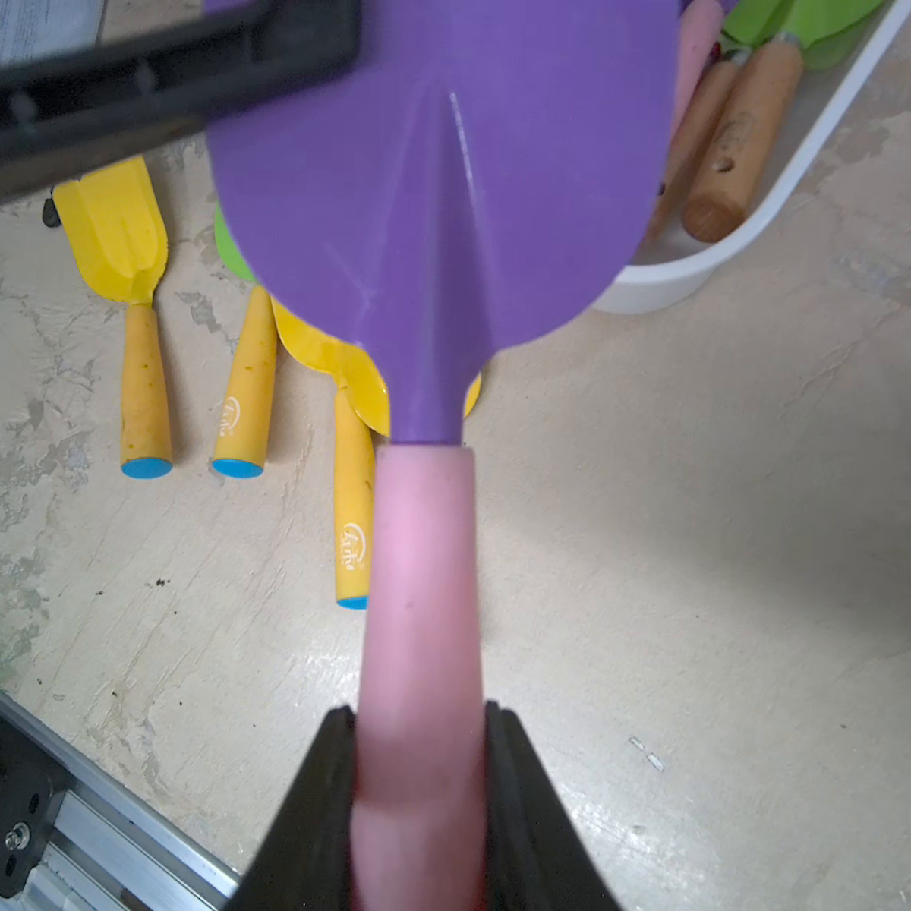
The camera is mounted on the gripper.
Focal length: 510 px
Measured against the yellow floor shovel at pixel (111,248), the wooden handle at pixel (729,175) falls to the right in the image.
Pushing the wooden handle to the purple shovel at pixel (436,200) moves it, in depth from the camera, closer
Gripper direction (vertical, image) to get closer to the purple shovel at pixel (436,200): up.
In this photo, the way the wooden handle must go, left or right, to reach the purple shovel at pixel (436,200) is left.
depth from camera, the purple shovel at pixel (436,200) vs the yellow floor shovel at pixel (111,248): closer
